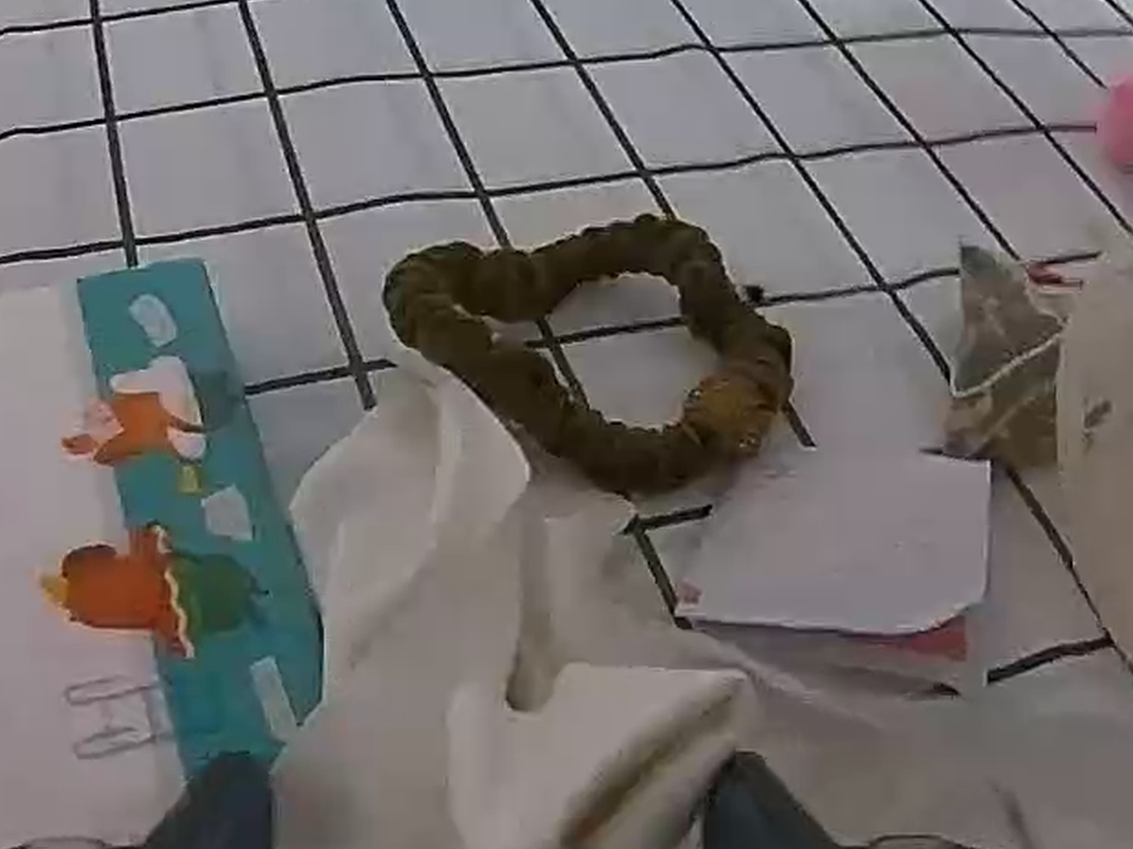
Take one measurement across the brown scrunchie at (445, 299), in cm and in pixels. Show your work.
Actual size ≈ 6.1 cm
Edges: (506, 249), (757, 447)
Apparent size = sqrt((757 - 506)^2 + (447 - 249)^2) = 320 px
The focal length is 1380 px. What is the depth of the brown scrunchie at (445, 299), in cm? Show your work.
Depth = focal length * actual size / apparent size = 1380 * 6.1 / 320 = 26.3 cm
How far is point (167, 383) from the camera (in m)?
0.221
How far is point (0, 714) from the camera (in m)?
0.176
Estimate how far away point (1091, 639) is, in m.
0.224
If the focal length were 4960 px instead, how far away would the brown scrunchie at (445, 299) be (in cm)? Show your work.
Depth = focal length * actual size / apparent size = 4960 * 6.1 / 320 = 94.5 cm
